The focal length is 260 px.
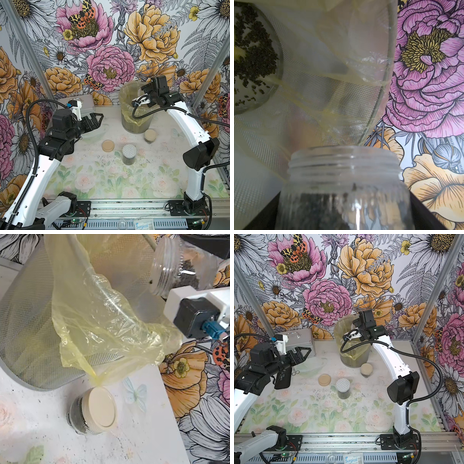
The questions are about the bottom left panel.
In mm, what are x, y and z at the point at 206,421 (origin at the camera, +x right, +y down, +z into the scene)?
(268, 200, 862)

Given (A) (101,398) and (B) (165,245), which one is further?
(A) (101,398)

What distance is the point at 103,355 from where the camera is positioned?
1.098ft

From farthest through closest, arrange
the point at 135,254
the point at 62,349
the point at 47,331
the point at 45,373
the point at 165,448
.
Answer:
1. the point at 165,448
2. the point at 135,254
3. the point at 45,373
4. the point at 47,331
5. the point at 62,349

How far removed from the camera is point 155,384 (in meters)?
0.839

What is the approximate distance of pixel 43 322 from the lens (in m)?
0.379

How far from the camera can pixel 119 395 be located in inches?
27.28

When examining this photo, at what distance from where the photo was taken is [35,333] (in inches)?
15.45

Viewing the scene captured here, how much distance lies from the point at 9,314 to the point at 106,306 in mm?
200

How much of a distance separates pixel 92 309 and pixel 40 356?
0.510 ft

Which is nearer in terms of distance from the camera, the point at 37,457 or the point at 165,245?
the point at 165,245

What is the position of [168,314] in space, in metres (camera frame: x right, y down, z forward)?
(0.059, -0.039, 0.313)

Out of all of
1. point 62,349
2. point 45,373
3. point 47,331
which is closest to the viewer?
point 62,349

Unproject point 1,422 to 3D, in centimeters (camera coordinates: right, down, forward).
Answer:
(-19.2, 11.4, 43.0)

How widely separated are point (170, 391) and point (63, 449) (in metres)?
0.528

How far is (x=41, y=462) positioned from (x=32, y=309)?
25.0 centimetres

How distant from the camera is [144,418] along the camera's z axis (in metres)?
0.729

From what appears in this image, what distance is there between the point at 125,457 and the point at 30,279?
1.397 feet

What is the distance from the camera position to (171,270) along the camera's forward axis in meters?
0.380

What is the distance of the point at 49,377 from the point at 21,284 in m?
0.159

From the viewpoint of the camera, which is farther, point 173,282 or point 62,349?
point 173,282

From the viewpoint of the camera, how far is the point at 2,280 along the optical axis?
21.67 inches

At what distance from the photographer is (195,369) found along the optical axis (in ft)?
2.956
